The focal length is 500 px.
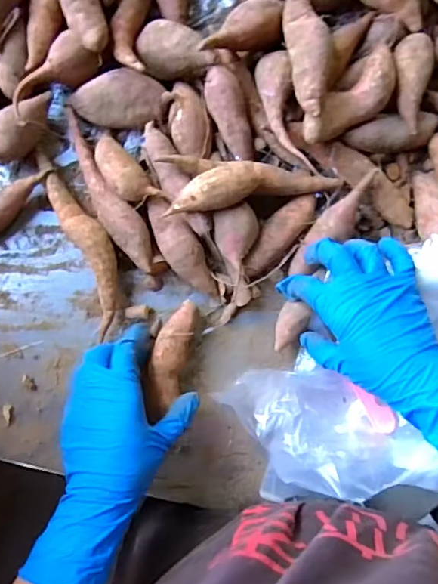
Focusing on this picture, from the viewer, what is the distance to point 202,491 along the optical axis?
0.449 metres

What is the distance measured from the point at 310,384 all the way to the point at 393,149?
220 millimetres

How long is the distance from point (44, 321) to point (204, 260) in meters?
0.153

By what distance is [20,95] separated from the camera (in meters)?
0.430

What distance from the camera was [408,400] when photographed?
34.7 cm

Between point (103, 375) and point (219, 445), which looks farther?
point (219, 445)

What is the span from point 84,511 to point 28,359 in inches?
6.04

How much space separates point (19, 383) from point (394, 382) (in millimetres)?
315

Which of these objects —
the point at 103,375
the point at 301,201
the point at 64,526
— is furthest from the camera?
the point at 301,201

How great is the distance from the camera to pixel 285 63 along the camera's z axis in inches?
16.90

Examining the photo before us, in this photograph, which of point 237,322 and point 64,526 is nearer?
point 64,526

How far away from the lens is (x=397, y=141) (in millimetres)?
432

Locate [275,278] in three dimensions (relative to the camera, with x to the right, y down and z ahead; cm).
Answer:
(5.2, -1.2, 45.5)

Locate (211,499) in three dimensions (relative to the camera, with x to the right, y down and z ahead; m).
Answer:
(-0.007, 0.186, 0.447)

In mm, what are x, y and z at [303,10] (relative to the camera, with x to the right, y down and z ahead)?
(72, -239, 421)

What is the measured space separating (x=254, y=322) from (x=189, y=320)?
0.062m

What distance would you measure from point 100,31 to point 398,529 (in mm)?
438

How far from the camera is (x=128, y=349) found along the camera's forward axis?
401 mm

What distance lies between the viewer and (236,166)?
403 mm

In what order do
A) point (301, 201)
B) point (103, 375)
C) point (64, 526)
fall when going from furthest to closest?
point (301, 201) → point (103, 375) → point (64, 526)

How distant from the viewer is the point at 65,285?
453 millimetres

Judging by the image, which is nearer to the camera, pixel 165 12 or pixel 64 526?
pixel 64 526

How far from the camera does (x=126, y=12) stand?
42.4cm
